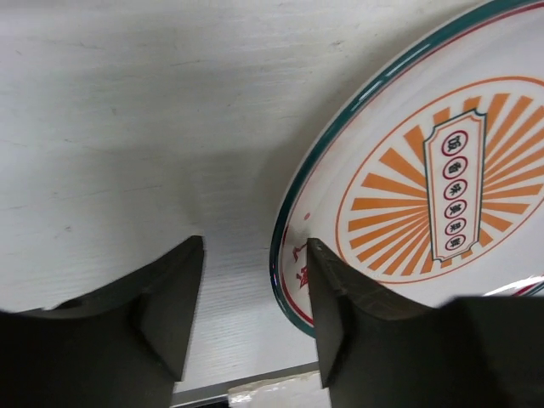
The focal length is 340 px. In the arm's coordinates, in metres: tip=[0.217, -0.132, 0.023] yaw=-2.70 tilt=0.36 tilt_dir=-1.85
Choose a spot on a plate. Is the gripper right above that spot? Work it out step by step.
Plate: at (420, 183)
Going straight down, the gripper lands at: (248, 228)
Offset right in the picture ≈ 0.084 m
Offset up in the picture ≈ 0.017 m
Picture right, in the arm's axes = (cos(yaw), sin(yaw)) = (cos(-2.70), sin(-2.70)) = (-0.904, -0.427)
Picture up, in the arm's axes = (-sin(yaw), cos(yaw)) = (0.427, -0.904)
Move = offset right × picture right + offset up × picture up = 0.084 × (-0.904, -0.427) + 0.017 × (0.427, -0.904) = (-0.069, -0.051) m
New position = tip + move = (0.217, -0.132) + (-0.069, -0.051) = (0.148, -0.183) m
Distance to move = √((-0.069)² + (-0.051)²) = 0.086 m
Lined up (within 0.02 m)? 0.086 ≥ 0.02, so no
